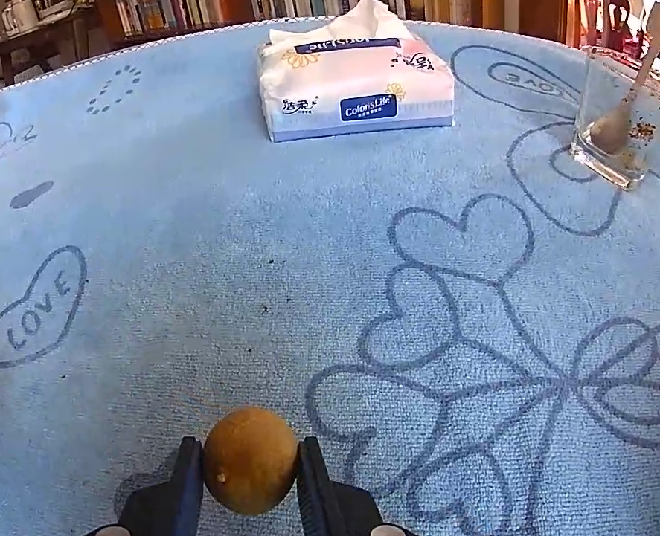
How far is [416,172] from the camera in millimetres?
253

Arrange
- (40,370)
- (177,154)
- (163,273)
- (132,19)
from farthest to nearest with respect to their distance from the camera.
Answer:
(132,19)
(177,154)
(163,273)
(40,370)

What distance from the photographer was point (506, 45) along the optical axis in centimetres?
37.9

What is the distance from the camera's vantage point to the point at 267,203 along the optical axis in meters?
0.24

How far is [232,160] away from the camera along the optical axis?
27.4cm

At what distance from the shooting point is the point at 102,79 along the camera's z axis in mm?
404

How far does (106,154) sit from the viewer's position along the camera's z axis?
0.30 metres

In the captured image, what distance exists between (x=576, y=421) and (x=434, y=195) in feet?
0.44

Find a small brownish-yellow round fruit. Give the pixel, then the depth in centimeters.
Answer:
(251, 472), 10.0 centimeters

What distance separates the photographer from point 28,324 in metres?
0.19

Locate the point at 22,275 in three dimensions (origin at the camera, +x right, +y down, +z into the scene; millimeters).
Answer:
(-170, -1, 215)

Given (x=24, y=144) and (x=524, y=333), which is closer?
(x=524, y=333)

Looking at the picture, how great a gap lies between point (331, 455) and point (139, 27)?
2.03m

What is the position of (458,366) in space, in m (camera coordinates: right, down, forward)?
(0.049, 0.035, 0.163)

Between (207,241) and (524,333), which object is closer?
(524,333)

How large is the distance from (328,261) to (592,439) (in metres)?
0.14

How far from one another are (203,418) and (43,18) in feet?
7.26

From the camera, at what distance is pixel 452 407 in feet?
0.50
